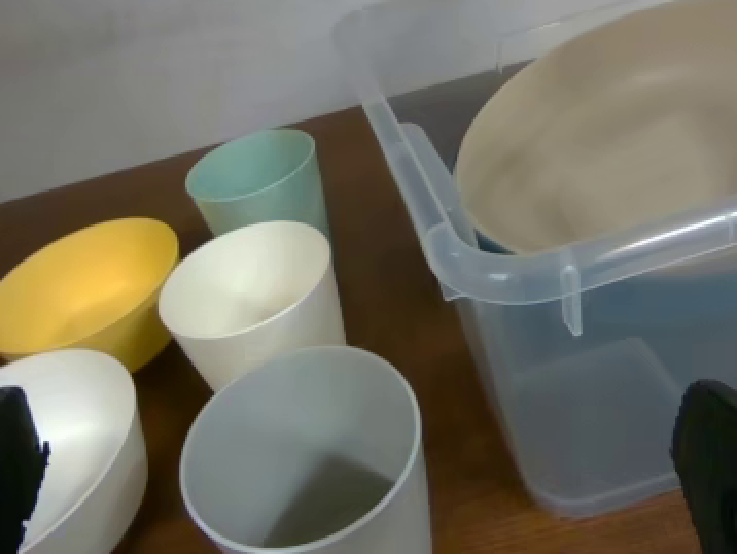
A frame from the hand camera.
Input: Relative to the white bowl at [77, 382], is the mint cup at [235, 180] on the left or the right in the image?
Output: right
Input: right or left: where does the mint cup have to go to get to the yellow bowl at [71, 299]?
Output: left
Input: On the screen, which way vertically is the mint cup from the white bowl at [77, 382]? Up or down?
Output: up
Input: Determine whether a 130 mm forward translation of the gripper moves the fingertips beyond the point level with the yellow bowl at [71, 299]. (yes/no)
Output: no
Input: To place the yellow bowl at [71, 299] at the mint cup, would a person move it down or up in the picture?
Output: up
